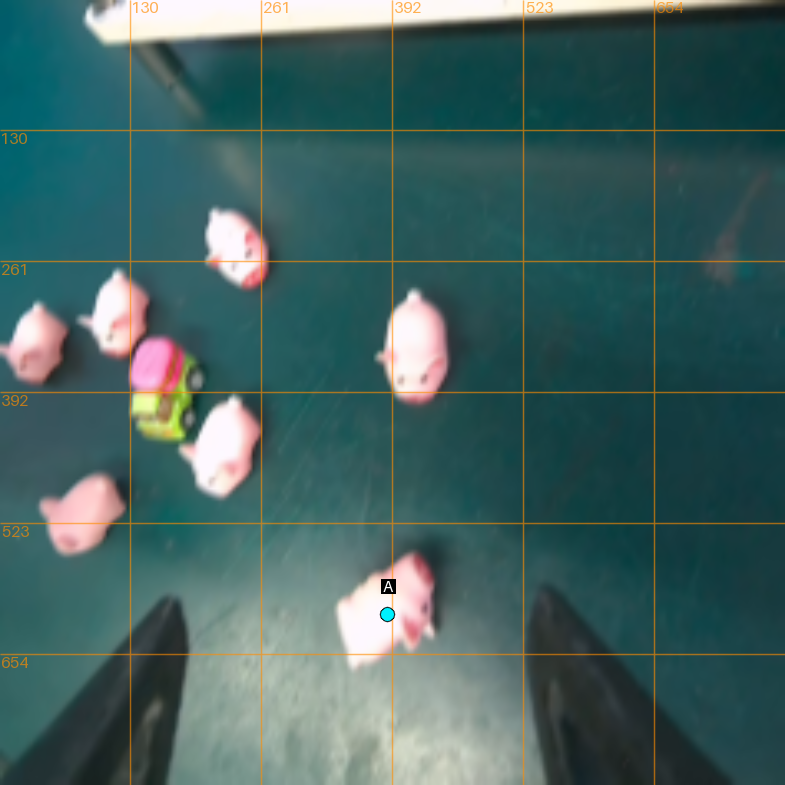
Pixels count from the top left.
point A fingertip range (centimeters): 12.6
